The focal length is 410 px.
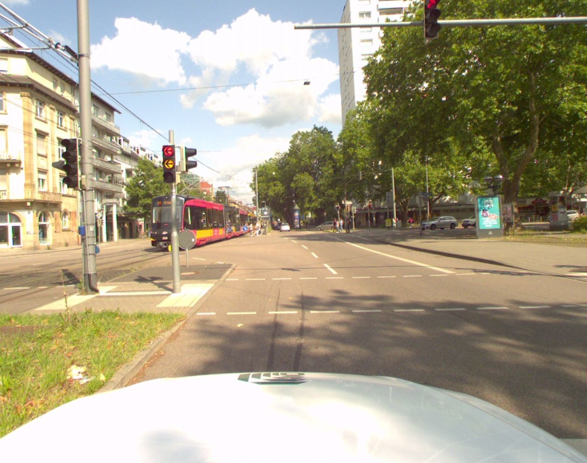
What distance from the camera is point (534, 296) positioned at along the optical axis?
790 centimetres

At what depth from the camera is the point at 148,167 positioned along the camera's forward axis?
220ft

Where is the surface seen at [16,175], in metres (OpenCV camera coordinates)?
(-25.59, -5.08, 35.85)

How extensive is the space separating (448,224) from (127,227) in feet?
175

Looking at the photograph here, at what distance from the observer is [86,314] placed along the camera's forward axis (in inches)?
251

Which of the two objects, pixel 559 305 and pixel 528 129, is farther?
pixel 528 129

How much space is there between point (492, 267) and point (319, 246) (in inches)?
512

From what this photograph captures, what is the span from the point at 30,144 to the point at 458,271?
39.5 metres

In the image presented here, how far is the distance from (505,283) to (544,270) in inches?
104

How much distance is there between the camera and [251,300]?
7.84 metres

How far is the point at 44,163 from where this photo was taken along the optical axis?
38.8m

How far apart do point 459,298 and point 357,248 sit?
14.5 metres

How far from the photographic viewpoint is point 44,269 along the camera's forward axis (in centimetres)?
1576

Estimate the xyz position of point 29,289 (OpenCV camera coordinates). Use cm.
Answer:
(-674, 147, 1002)

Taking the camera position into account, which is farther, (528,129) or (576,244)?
(528,129)

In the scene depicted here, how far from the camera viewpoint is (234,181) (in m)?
50.2

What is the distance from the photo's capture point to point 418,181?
2517 inches

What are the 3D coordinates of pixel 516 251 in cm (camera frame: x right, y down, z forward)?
(801, 71, 1547)

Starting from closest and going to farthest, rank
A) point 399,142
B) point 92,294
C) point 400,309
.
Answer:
point 400,309
point 92,294
point 399,142

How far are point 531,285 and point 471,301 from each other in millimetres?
2392

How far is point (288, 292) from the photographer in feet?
28.4

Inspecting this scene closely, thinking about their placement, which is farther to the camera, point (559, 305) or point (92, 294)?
point (92, 294)

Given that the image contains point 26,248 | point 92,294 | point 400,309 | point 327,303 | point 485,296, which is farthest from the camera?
point 26,248
